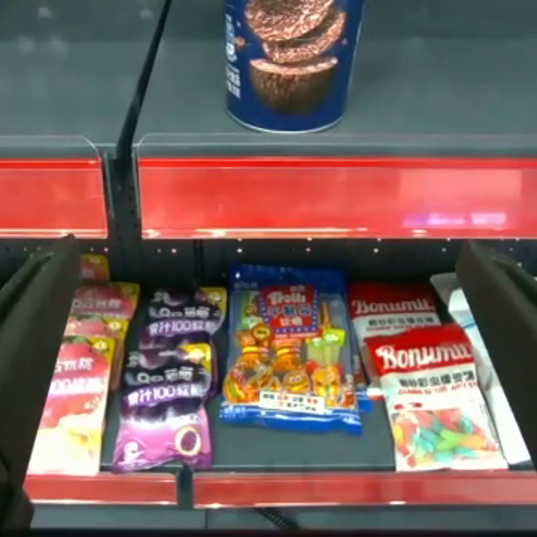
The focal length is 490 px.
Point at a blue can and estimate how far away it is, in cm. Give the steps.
Position in the image: (290, 36)
Endpoints: (227, 66), (351, 66)
Size in the image = 351 - 227 = 124 px
Physical size ≈ 6.6 cm
Depth = focal length · physical size / size in the image = 490 · 6.6 / 124 = 26.1 cm
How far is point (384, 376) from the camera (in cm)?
57.8
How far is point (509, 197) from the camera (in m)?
0.284
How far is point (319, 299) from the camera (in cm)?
65.1
